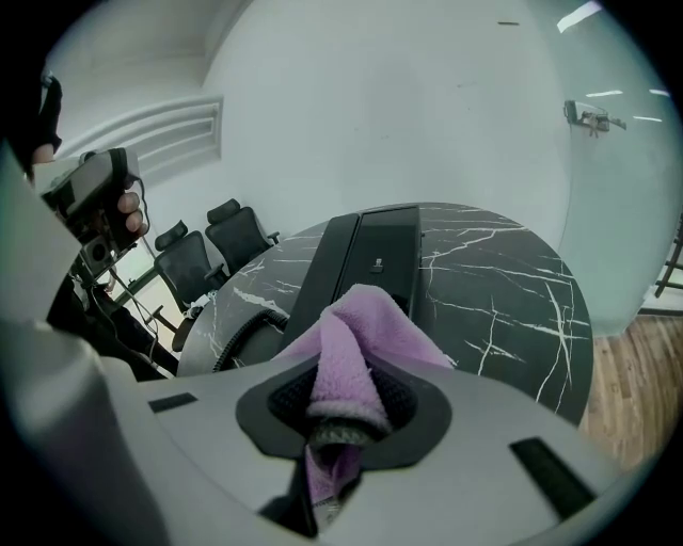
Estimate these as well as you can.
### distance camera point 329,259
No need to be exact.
Approximately 183 mm.

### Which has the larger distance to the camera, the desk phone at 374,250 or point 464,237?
Farther: point 464,237

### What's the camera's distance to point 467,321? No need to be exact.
It's about 141 mm away.

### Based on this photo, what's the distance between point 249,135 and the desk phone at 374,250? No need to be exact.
approx 1548 mm

